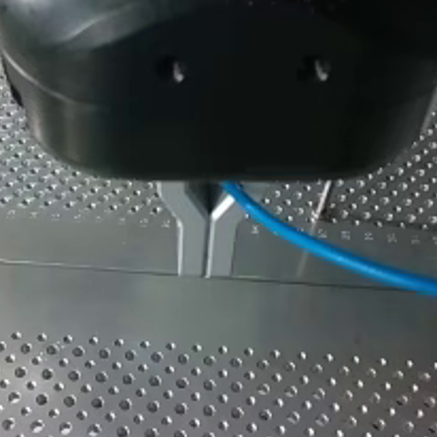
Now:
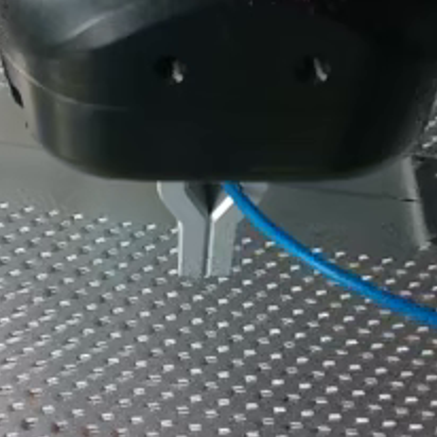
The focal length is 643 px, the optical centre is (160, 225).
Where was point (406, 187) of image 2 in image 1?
out of view
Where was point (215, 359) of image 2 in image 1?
out of view
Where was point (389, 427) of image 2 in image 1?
out of view
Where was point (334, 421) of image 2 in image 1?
out of view
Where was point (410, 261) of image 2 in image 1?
out of view
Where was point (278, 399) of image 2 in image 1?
out of view
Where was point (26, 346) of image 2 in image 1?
out of view
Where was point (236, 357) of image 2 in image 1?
out of view
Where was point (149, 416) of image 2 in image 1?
out of view
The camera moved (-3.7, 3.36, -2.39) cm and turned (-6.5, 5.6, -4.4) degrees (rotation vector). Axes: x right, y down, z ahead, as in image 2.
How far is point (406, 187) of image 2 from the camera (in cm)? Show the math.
Same point in image 1: out of view, so can't triangulate
Depth by eye ≈ 59.0 cm
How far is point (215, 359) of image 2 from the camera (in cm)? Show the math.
Same point in image 1: out of view, so can't triangulate
Depth by eye ≈ 47.0 cm
